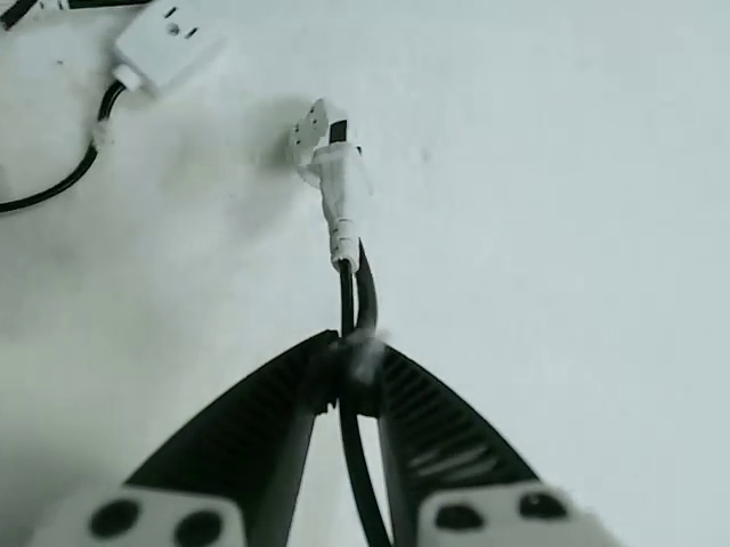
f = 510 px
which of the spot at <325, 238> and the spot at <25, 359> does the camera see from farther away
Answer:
The spot at <325, 238>
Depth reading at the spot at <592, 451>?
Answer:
11.5 inches
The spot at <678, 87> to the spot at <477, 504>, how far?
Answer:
14.2 inches
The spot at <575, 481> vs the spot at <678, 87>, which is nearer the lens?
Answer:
The spot at <575, 481>
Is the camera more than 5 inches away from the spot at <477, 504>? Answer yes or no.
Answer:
No
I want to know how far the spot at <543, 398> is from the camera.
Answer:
11.3 inches
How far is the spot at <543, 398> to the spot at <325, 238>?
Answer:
5.9 inches
